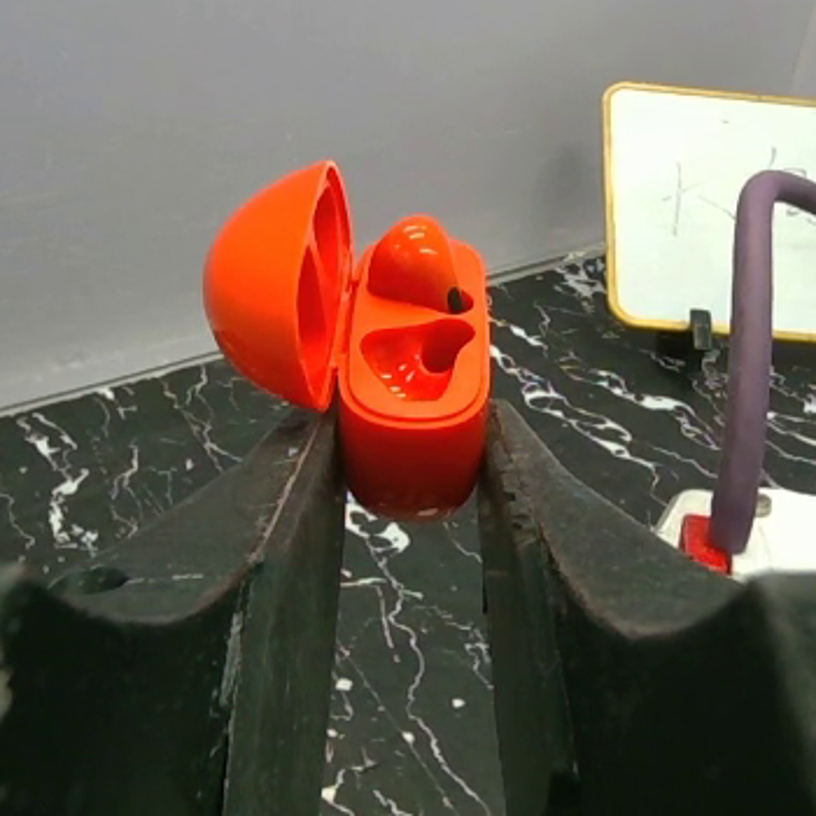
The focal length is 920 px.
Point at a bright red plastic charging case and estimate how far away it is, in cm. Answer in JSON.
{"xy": [294, 318], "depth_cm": 11.3}
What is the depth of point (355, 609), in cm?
42.3
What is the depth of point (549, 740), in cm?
6.2
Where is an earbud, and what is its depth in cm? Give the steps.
Pixel: (409, 271)
Edges: (373, 249), (454, 269)
Apparent size = sqrt((454 - 373)**2 + (269 - 249)**2) = 83 px
Physical size ~ 1.3 cm
Depth = focal length * physical size / apparent size = 920 * 1.3 / 83 = 14.4 cm
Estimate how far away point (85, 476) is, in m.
0.486
